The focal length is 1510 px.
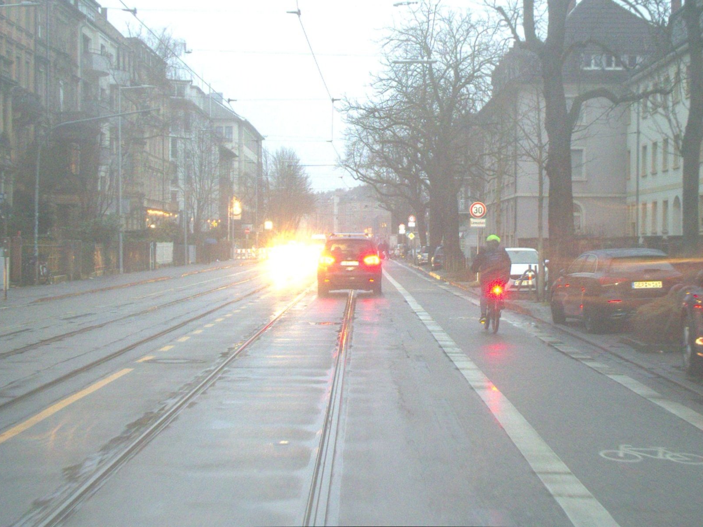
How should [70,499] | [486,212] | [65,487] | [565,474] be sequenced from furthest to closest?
[486,212] → [565,474] → [65,487] → [70,499]

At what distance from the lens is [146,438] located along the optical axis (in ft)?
38.7

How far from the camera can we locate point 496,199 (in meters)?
55.8

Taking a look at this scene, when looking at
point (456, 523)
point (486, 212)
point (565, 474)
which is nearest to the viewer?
point (456, 523)

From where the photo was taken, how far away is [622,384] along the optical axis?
1695 centimetres

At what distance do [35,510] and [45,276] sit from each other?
1694 inches

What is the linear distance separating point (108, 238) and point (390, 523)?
195 ft

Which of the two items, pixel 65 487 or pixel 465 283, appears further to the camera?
pixel 465 283

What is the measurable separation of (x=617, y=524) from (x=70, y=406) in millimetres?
6731

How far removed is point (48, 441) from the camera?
38.2 feet

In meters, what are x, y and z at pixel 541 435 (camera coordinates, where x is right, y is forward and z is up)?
(1.56, 12.34, -1.40)

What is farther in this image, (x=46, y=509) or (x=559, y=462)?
(x=559, y=462)

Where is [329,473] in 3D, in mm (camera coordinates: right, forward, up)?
(-151, 10264, -1421)

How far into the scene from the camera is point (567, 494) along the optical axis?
9414mm

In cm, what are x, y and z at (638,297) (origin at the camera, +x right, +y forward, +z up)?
(483, 2532, -56)

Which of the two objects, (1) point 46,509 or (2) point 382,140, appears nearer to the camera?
(1) point 46,509

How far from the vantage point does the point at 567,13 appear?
32.5 metres

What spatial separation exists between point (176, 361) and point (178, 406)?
16.7ft

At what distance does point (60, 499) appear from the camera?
9171mm

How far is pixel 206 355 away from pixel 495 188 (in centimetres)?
3636

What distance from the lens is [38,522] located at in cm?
841

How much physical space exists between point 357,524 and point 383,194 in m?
47.8

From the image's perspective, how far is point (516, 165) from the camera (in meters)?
52.4
